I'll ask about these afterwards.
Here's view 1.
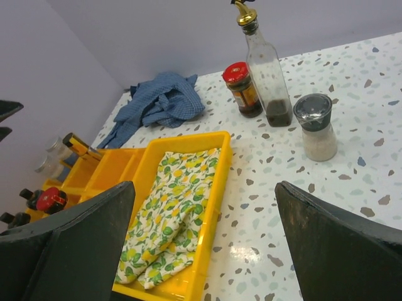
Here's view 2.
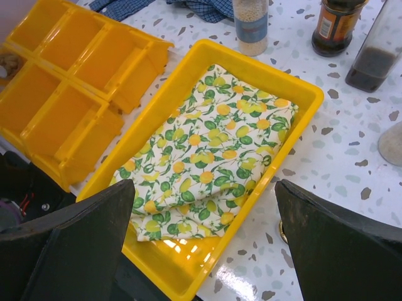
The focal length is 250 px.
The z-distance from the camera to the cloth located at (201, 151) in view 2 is 40.1 cm.
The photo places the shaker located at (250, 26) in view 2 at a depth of 41.5 cm.
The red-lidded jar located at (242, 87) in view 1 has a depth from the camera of 57.8 cm.
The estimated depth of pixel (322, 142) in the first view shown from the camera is 45.6 cm.
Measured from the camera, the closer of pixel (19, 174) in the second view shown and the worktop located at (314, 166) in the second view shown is the worktop located at (314, 166) in the second view shown.
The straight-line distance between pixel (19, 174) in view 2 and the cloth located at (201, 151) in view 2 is 36.0 cm.
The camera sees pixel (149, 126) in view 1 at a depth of 85.0 cm.
